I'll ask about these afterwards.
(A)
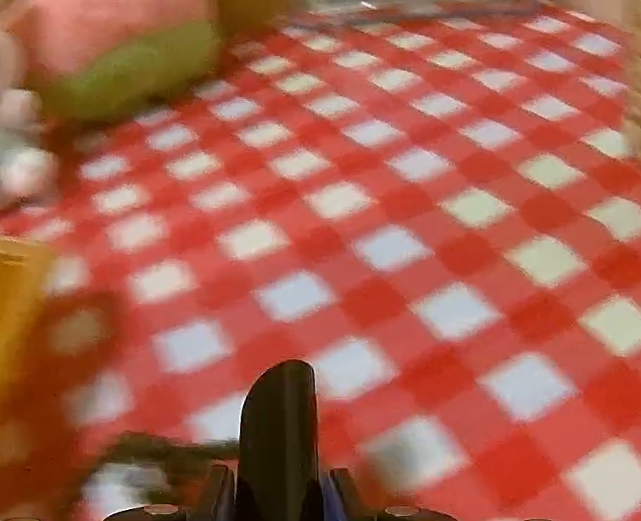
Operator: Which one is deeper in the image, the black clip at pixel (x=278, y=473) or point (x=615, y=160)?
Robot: point (x=615, y=160)
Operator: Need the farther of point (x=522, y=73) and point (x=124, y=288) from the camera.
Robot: point (x=522, y=73)
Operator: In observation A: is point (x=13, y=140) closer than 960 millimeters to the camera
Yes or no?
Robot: yes
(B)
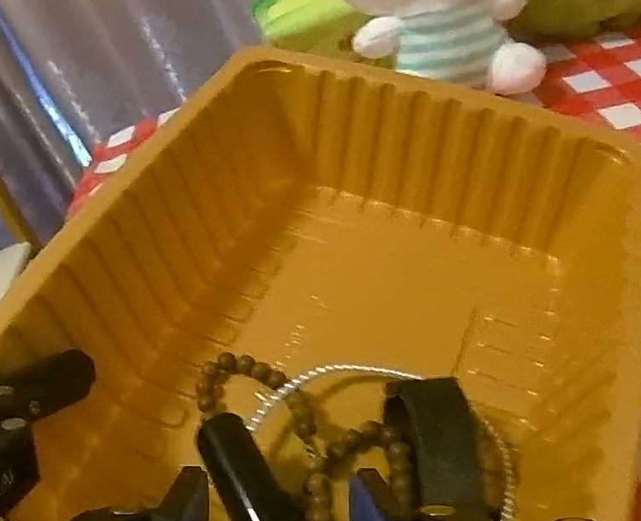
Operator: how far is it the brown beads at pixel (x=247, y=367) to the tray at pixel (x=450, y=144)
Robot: 141 millimeters
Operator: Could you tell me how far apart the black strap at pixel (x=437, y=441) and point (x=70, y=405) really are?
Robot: 143 millimeters
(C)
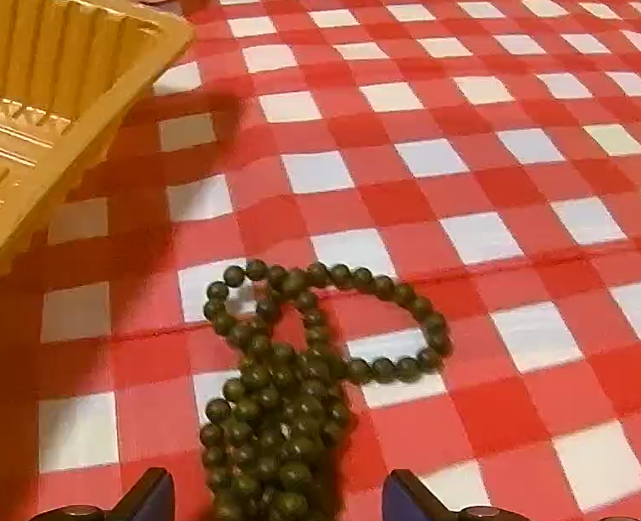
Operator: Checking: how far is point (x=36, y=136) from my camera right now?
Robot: 295 millimeters
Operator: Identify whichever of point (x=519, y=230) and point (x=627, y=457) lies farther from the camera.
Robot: point (x=519, y=230)
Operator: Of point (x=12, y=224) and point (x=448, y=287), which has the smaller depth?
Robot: point (x=12, y=224)
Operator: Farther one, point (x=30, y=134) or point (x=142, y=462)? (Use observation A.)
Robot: point (x=30, y=134)
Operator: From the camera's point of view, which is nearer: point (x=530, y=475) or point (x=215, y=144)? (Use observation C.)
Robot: point (x=530, y=475)
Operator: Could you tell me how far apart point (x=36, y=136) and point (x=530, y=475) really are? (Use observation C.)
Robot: 271 millimeters
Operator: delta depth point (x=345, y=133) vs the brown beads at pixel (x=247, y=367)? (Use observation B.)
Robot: 57 millimeters
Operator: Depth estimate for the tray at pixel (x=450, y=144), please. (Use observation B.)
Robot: 295 millimeters
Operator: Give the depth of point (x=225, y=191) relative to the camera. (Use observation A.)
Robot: 389 millimeters
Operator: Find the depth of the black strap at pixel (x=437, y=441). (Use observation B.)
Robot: 199 millimeters
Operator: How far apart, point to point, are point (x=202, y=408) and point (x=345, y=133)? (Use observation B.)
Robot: 152 millimeters
